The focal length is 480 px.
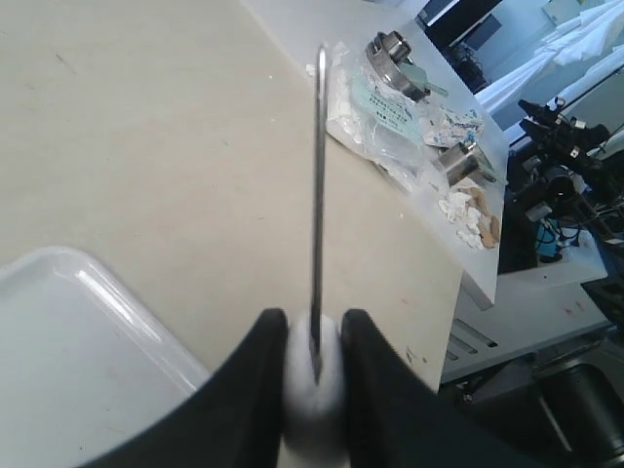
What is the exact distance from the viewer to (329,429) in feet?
0.330

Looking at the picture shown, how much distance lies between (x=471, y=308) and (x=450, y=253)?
0.800 metres

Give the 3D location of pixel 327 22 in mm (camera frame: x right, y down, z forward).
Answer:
(37, -438, 1121)

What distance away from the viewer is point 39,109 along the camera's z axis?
1.304ft

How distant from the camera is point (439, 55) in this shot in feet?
6.812

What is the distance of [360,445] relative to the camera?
85 mm

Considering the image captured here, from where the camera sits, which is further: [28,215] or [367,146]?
[367,146]

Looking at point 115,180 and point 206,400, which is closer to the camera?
point 206,400

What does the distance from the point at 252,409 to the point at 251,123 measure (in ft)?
1.879

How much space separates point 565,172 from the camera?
1.299 metres

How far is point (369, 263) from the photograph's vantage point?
2.046ft

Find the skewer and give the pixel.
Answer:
[319, 186]

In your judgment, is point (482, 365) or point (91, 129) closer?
point (91, 129)

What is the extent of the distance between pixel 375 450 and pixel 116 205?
1.207 ft

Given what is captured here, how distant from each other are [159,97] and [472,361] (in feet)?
4.845

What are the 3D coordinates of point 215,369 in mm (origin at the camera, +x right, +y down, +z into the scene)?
(-72, 120, 367)

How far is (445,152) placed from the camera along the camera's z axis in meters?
1.039

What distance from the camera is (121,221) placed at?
38.7 centimetres
